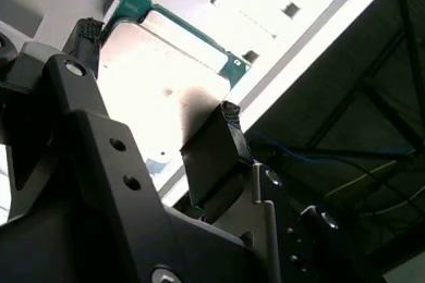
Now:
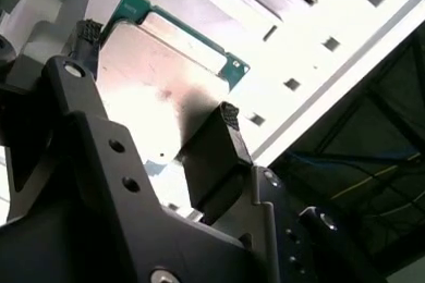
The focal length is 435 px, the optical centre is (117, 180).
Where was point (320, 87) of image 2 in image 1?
[282, 59]
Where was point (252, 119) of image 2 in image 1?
hidden
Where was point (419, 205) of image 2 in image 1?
[415, 203]
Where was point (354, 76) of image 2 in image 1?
[318, 47]
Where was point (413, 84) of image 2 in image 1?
[408, 77]
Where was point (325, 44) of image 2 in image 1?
[284, 9]
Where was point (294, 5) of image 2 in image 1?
out of view
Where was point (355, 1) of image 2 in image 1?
out of view
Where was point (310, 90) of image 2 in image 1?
[270, 63]
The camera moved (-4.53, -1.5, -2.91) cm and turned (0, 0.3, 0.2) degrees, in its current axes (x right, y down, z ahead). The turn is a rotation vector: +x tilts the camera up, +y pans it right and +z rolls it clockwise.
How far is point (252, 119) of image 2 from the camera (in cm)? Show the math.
In image 1: hidden, so can't triangulate
Estimated depth ≈ 37.5 cm
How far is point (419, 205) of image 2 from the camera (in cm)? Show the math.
In image 1: (415, 203)
Lens distortion: too large to triangulate
Estimated depth ≈ 152.6 cm
